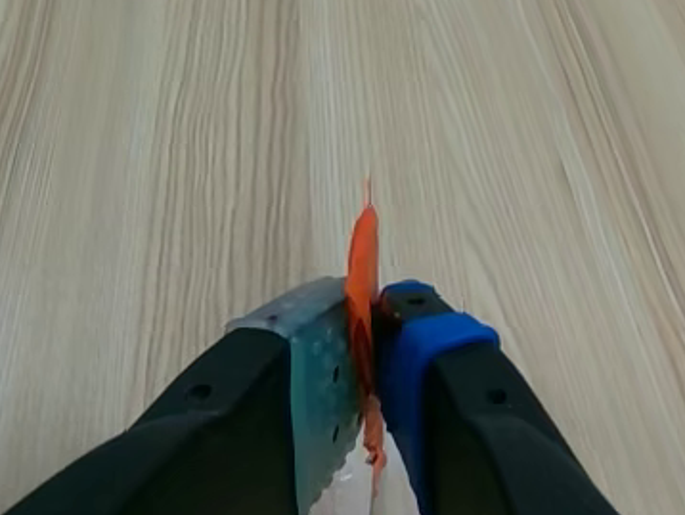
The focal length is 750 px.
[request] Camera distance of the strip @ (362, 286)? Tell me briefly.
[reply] Close to 125 millimetres.
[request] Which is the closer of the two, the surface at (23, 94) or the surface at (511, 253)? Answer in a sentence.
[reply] It's the surface at (511, 253).
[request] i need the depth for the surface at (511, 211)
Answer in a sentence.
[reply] The camera is 386 millimetres from the surface at (511, 211).
